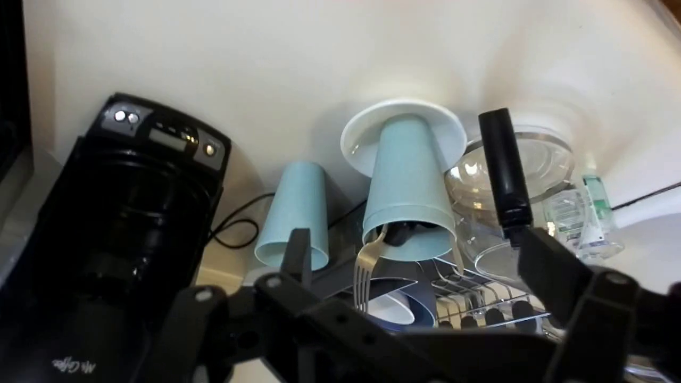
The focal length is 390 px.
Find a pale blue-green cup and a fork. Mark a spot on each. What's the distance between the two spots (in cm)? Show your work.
Pale blue-green cup: pixel (407, 190), depth ≈ 35.6 cm
Fork: pixel (372, 249), depth ≈ 38.7 cm
Difference in the image plane ≈ 6.5 cm
Depth difference = 38.7 - 35.6 = 3.1 cm
Straight-line distance = √(difference in the image plane² + depth difference²) = √(6.5² + 3.1²) = 7.2 cm
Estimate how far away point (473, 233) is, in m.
0.458
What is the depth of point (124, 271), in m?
0.460
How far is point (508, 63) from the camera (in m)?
0.367
